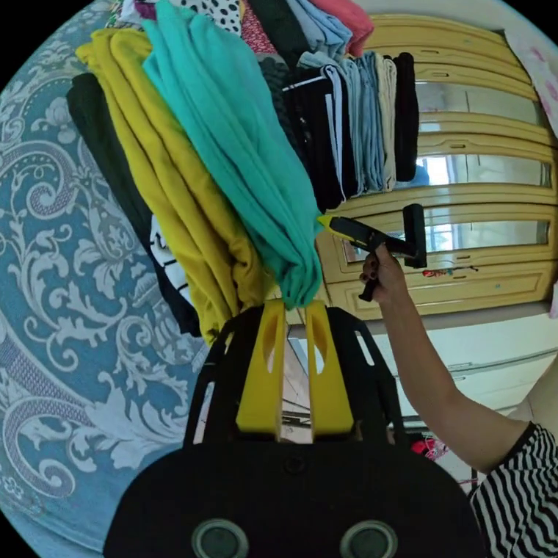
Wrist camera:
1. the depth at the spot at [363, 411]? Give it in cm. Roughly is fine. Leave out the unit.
6
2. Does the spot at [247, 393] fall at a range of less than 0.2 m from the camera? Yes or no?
Yes
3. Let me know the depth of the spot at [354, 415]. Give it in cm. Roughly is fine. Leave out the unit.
6
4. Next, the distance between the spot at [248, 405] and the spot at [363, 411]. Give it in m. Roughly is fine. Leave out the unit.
0.04
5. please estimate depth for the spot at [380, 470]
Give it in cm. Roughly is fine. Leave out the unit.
3
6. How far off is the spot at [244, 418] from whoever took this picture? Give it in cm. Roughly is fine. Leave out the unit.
6
